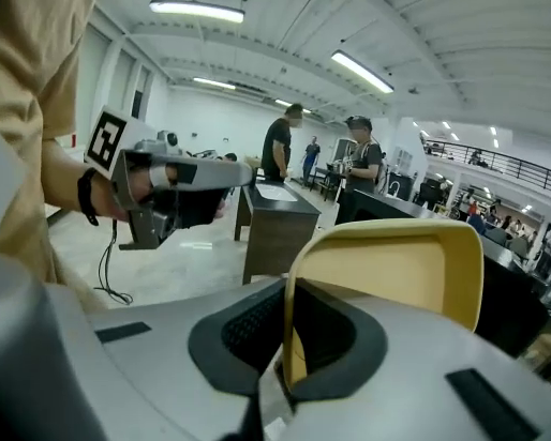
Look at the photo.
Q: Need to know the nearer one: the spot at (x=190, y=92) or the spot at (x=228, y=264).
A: the spot at (x=228, y=264)
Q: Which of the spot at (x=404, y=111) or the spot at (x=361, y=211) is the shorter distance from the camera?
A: the spot at (x=361, y=211)
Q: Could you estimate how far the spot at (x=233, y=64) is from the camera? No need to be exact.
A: 2.8 metres
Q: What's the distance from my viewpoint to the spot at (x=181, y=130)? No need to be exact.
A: 4.8 metres
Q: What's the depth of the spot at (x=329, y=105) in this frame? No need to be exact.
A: 3.9 metres
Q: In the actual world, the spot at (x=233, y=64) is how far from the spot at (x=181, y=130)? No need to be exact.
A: 3.1 metres
